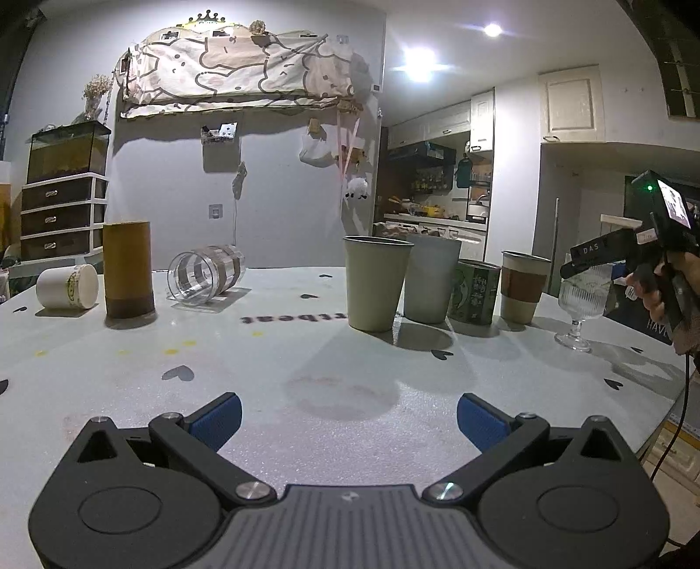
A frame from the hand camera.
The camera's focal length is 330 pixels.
less depth (the surface at (423,353) vs the surface at (295,180)): the surface at (423,353)
estimated depth of the surface at (363,207): 132.7 cm
the surface at (78,277) depth: 32.6 cm
the surface at (290,373) z-depth: 26.5 cm
